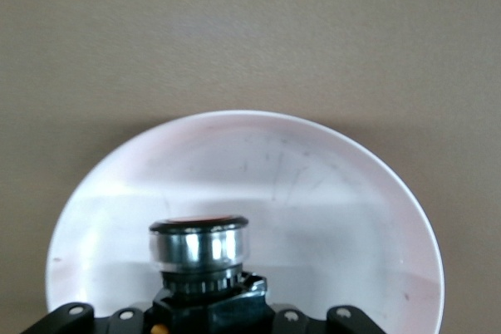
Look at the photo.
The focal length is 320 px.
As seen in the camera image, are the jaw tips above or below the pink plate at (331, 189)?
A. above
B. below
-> B. below
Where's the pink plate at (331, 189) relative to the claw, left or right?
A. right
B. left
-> A. right
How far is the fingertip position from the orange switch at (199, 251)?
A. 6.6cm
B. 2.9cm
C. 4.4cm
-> A. 6.6cm
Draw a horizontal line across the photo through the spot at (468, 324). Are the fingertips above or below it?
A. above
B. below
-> A. above
